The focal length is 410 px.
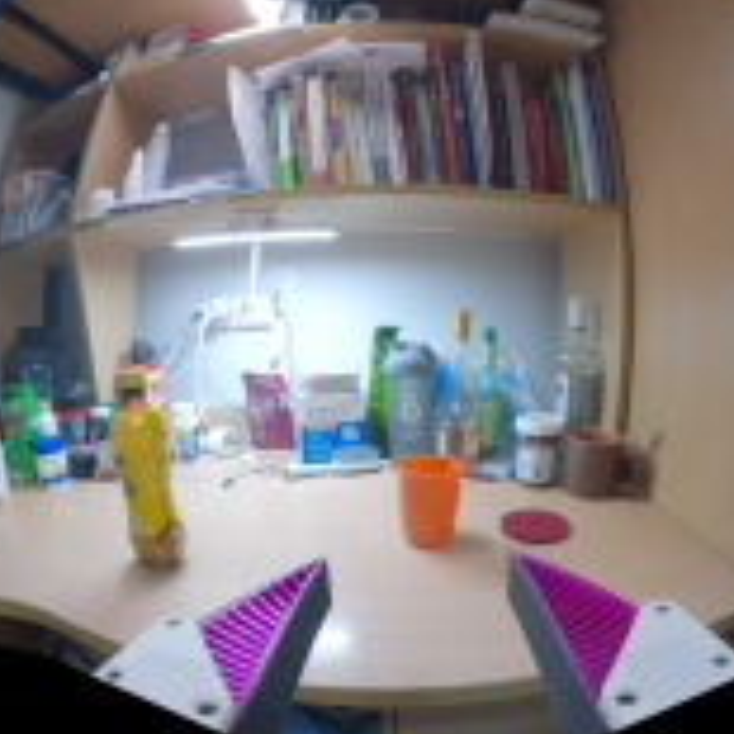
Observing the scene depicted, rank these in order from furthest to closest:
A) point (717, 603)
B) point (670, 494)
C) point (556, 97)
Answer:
point (556, 97)
point (670, 494)
point (717, 603)

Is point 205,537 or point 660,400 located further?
point 660,400

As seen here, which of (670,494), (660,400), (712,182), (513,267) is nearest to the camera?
(712,182)

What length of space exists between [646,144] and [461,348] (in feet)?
1.586

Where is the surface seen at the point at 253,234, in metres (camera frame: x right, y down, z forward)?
(-0.201, -0.231, 0.677)

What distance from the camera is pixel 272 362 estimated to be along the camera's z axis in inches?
39.17

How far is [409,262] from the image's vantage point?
971 mm

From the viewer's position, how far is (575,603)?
9.3 cm

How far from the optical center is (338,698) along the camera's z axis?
218 mm

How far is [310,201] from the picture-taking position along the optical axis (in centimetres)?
61.8

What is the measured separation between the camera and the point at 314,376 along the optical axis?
763mm

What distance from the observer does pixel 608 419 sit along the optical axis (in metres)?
0.623

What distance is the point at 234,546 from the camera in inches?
16.80

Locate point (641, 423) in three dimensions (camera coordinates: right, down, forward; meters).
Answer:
(0.430, 0.084, 0.545)

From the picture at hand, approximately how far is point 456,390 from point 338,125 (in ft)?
1.661

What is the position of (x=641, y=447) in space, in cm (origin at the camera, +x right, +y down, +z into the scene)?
(42.9, 12.1, 53.8)

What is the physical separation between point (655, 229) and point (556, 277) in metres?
0.479

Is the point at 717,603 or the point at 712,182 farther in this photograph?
the point at 712,182

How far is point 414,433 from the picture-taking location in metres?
0.696

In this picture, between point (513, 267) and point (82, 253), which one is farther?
point (513, 267)

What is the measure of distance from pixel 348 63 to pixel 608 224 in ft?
1.779

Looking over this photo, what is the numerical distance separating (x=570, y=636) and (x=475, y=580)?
0.315m

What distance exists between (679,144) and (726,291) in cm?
23.4
